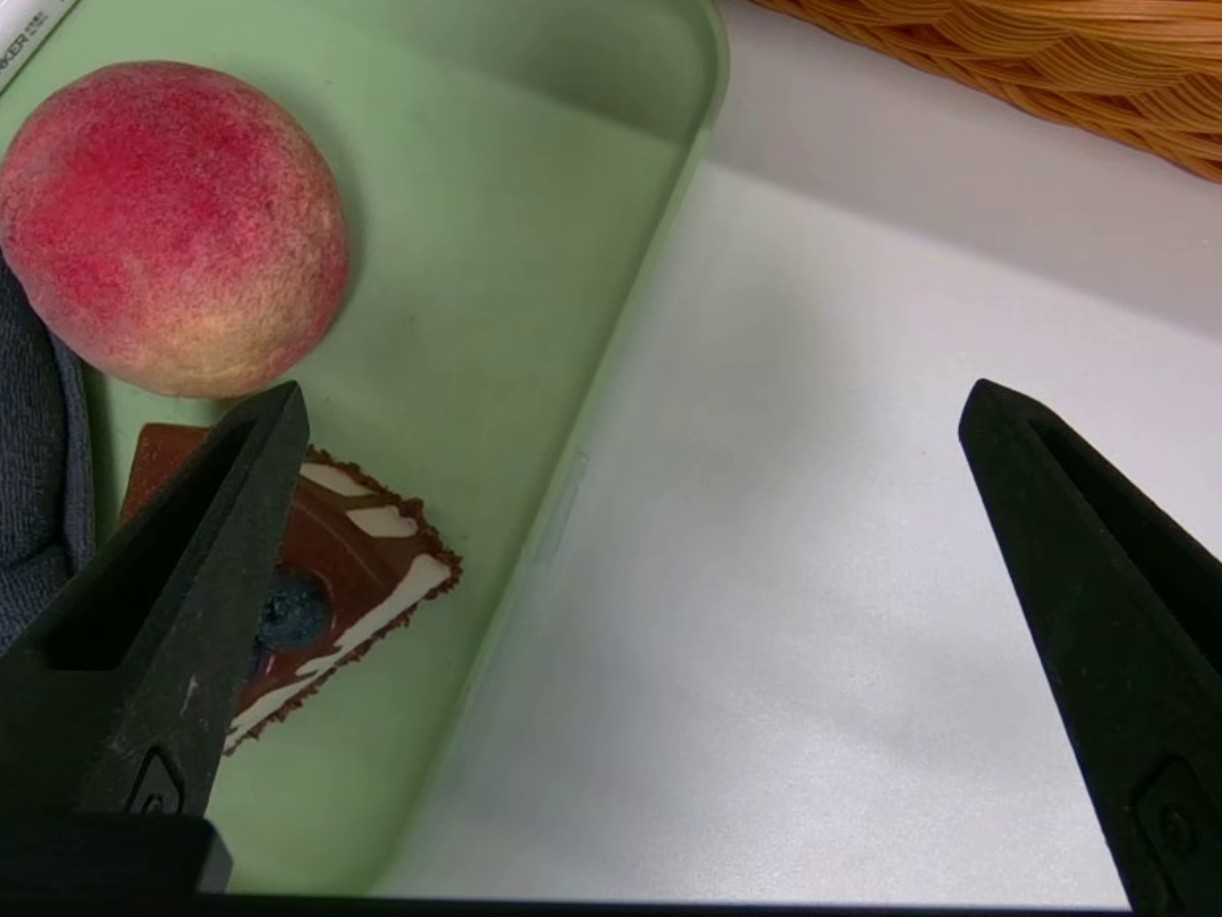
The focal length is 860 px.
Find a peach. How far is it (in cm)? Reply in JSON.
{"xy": [164, 191], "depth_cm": 16.7}
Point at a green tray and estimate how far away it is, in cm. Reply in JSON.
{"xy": [500, 87], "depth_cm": 23.4}
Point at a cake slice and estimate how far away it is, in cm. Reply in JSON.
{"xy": [370, 564], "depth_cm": 18.1}
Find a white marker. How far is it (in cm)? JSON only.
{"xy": [5, 21], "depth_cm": 23.5}
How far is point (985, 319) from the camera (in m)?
0.219
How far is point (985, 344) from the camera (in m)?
0.218
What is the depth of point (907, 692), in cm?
21.3
